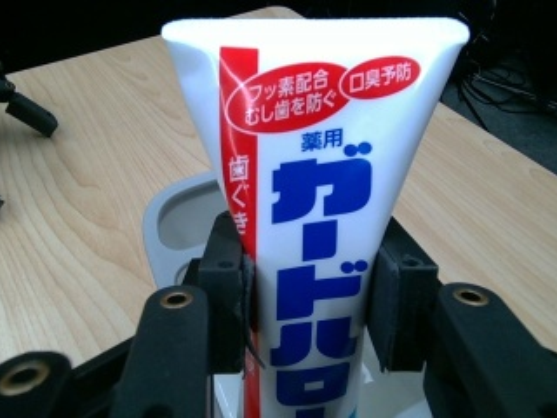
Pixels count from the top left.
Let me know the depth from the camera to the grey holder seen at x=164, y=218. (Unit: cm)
15.0 centimeters.
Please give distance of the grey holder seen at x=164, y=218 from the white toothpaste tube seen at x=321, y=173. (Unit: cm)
9.5 centimeters.
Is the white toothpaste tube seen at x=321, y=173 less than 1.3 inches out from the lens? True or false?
False.
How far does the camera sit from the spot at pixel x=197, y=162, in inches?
13.0 inches.
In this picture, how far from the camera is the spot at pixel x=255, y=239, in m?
0.077 meters.
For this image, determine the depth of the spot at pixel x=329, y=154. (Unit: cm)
7.1 centimeters.
